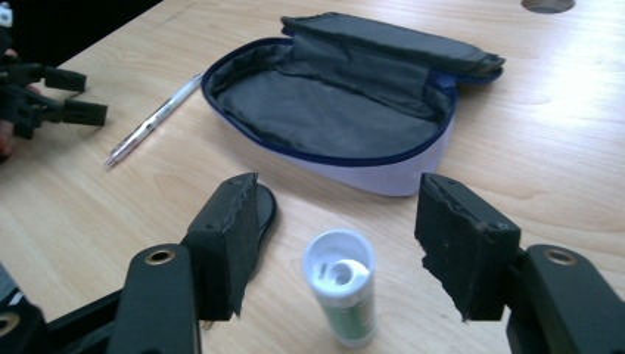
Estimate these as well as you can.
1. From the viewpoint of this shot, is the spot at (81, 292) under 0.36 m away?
Yes.
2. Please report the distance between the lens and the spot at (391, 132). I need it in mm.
Approx. 262 mm.
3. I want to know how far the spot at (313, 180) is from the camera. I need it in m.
Approx. 0.256 m.
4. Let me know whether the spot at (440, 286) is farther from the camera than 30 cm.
No.
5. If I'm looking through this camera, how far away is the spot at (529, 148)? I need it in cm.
Approx. 24.0 cm.
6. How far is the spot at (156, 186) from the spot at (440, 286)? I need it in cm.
Approx. 24.0 cm.
